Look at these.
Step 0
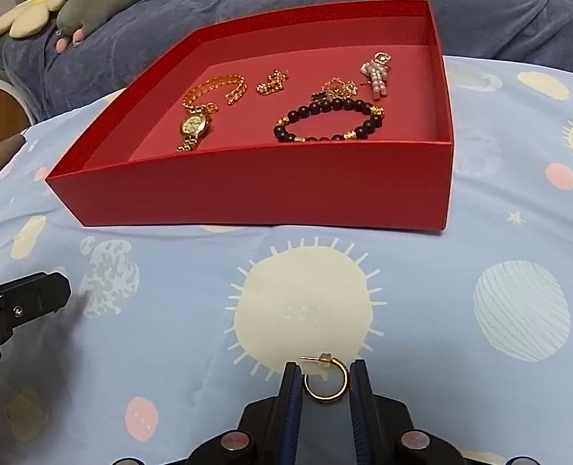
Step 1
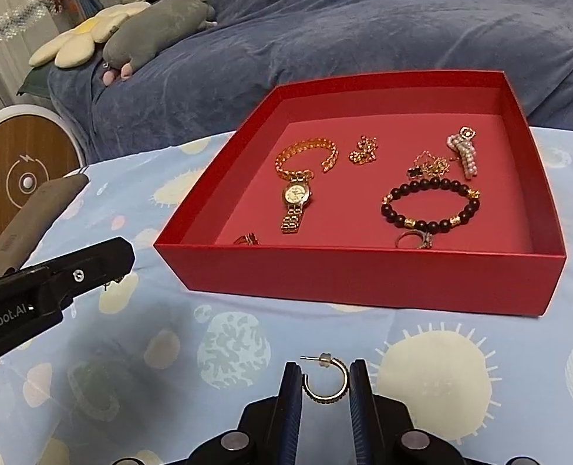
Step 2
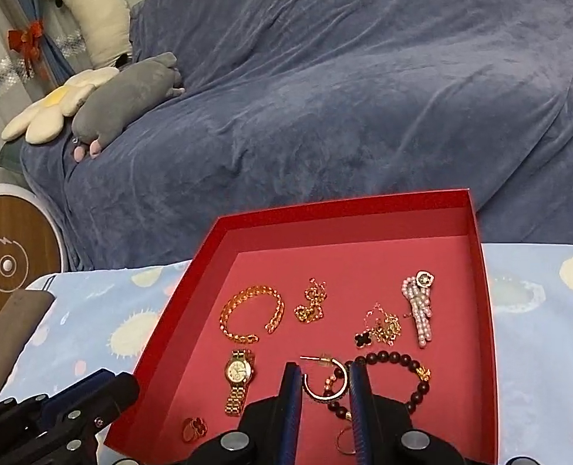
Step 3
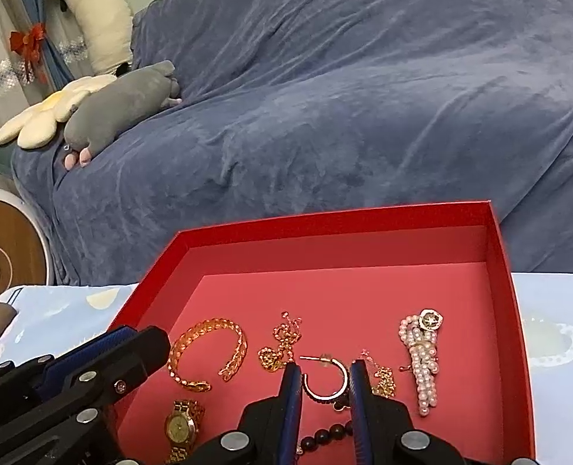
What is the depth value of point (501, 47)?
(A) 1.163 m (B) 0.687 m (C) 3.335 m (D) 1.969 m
B
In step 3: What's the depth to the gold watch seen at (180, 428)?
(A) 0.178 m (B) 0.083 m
A
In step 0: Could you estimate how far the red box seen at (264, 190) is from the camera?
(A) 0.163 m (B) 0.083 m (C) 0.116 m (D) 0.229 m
A
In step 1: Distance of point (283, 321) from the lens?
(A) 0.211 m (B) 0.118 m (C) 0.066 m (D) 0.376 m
A
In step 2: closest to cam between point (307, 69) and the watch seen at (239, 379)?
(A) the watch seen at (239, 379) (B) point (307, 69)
A
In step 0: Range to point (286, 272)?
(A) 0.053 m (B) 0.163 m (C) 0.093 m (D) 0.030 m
B
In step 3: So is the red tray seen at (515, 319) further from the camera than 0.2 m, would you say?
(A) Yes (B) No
B
